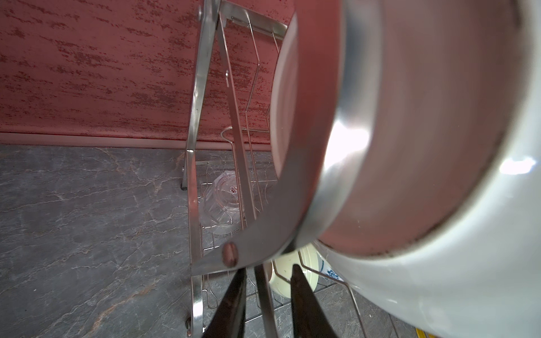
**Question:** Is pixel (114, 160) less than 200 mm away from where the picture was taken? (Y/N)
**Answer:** N

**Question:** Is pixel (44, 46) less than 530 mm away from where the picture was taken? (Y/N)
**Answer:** Y

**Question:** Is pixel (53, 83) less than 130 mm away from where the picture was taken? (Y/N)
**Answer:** N

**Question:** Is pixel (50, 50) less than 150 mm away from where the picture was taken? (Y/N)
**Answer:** N

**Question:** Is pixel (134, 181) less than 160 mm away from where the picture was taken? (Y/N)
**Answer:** N

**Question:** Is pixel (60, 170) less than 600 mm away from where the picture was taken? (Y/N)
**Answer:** Y

